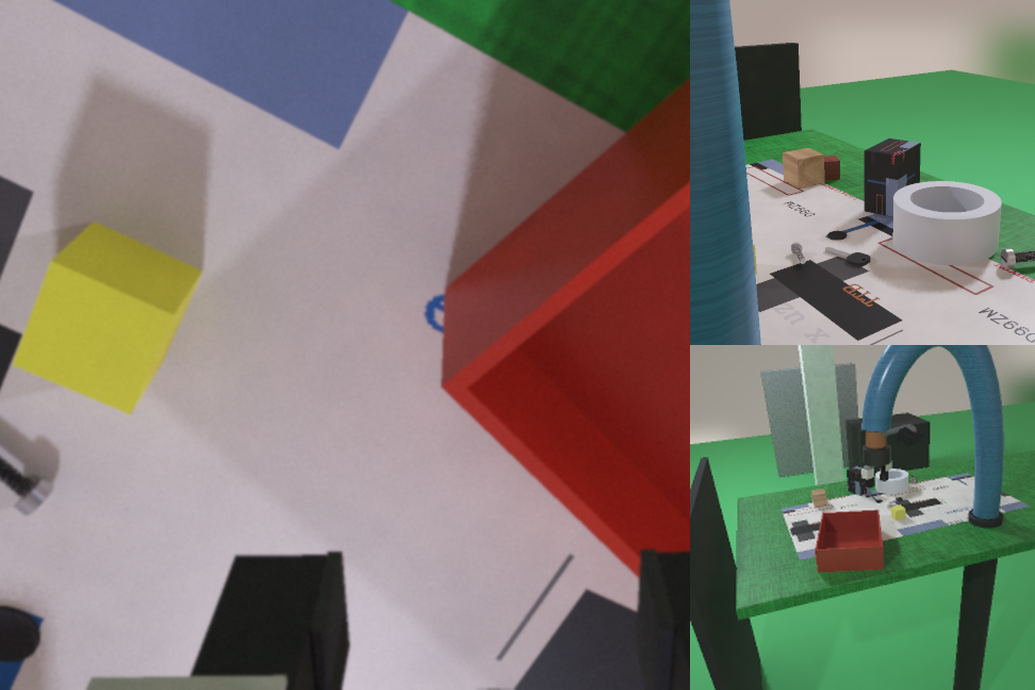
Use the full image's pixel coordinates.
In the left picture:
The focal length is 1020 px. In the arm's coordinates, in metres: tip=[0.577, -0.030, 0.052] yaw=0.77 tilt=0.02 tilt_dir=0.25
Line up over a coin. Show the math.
Coin: at (5, 633)
Spot straight below the gripper: (480, 364)
Error right in the image ≈ -0.147 m
Error up in the image ≈ -0.115 m
Image right, in the arm's axes = (cos(yaw), sin(yaw)) = (cos(0.77), sin(0.77)) = (0.718, 0.696)
Image up, in the arm's axes = (-sin(yaw), cos(yaw)) = (-0.696, 0.718)
Move = error right × image right + error up × image up = -0.147 × (0.718, 0.696) + (-0.115) × (-0.696, 0.718) = (-0.026, -0.185) m
Goal = tip + move = (0.577, -0.030) + (-0.026, -0.185) = (0.551, -0.215) m
Distance to move = √((-0.026)² + (-0.185)²) = 0.187 m
Already lined up (within 0.02 m)? 0.187 ≥ 0.02, so no
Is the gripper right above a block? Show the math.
Block: at (106, 316)
Spot straight below the gripper: (480, 364)
Error right in the image ≈ -0.088 m
Error up in the image ≈ 0.001 m
Image right, in the arm's axes = (cos(yaw), sin(yaw)) = (cos(0.77), sin(0.77)) = (0.718, 0.696)
Image up, in the arm's axes = (-sin(yaw), cos(yaw)) = (-0.696, 0.718)
Move = error right × image right + error up × image up = -0.088 × (0.718, 0.696) + 0.001 × (-0.696, 0.718) = (-0.064, -0.061) m
Goal = tip + move = (0.577, -0.030) + (-0.064, -0.061) = (0.513, -0.091) m
Distance to move = √((-0.064)² + (-0.061)²) = 0.088 m
Lined up (within 0.02 m)? 0.088 ≥ 0.02, so no
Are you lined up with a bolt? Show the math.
Bolt: at (2, 470)
Spot straight below the gripper: (480, 364)
Error right in the image ≈ -0.134 m
Error up in the image ≈ -0.053 m
Image right, in the arm's axes = (cos(yaw), sin(yaw)) = (cos(0.77), sin(0.77)) = (0.718, 0.696)
Image up, in the arm's axes = (-sin(yaw), cos(yaw)) = (-0.696, 0.718)
Move = error right × image right + error up × image up = -0.134 × (0.718, 0.696) + (-0.053) × (-0.696, 0.718) = (-0.059, -0.131) m
Goal = tip + move = (0.577, -0.030) + (-0.059, -0.131) = (0.518, -0.161) m
Distance to move = √((-0.059)² + (-0.131)²) = 0.144 m
Lined up (within 0.02 m)? 0.144 ≥ 0.02, so no
